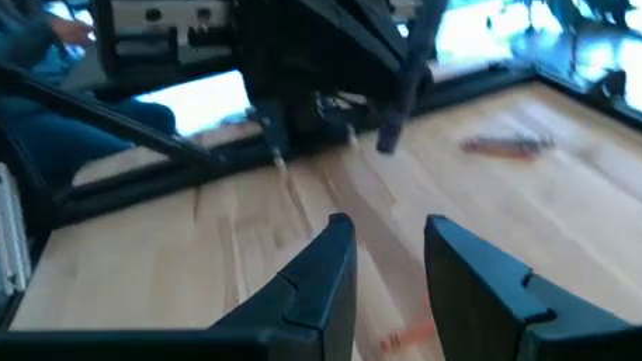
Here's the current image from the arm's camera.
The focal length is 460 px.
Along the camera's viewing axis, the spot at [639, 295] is 346 mm out.
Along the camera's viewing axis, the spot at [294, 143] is 651 mm out.
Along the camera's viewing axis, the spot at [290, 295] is 67 mm out.
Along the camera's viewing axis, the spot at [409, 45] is 152 mm out.
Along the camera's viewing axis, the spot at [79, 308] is 486 mm out.
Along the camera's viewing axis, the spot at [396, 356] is 357 mm out.
